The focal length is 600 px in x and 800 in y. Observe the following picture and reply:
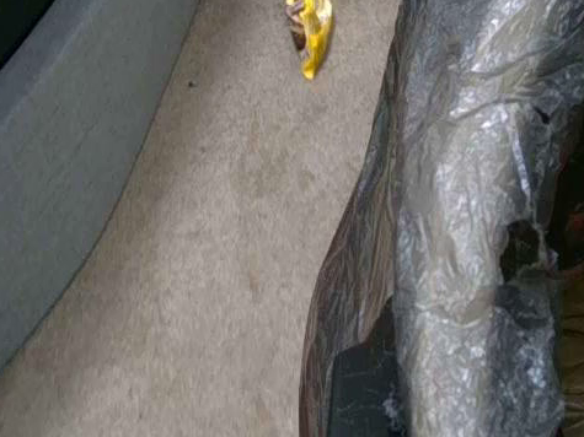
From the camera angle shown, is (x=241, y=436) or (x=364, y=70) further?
(x=364, y=70)

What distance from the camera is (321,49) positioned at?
35.89 inches

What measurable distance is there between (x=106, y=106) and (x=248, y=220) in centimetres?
20.0

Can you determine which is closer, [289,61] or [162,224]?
[162,224]

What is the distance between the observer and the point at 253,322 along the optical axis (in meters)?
0.666

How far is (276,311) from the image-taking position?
2.196 feet

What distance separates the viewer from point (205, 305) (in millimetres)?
691

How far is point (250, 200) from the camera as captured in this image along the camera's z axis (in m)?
0.775

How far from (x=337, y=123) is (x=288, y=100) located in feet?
0.279

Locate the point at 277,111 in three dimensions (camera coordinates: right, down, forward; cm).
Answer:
(-1.7, -11.1, 86.7)

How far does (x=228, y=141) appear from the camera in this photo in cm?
84.8

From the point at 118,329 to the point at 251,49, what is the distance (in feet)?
1.363

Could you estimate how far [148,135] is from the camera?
882 millimetres

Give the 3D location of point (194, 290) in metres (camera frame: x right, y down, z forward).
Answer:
(-0.107, 0.063, 0.706)

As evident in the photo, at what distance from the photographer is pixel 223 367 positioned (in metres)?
0.639

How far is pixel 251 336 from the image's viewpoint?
655 millimetres

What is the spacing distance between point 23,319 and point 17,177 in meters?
0.121

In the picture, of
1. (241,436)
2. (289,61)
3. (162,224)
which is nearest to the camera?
(241,436)

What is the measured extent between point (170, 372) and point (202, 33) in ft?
1.633

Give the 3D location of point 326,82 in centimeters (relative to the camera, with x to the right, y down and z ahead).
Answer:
(5.3, -14.5, 88.7)

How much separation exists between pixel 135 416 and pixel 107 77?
319 millimetres

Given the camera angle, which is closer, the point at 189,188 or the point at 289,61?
the point at 189,188

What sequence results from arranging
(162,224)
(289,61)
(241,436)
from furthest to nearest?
(289,61) → (162,224) → (241,436)
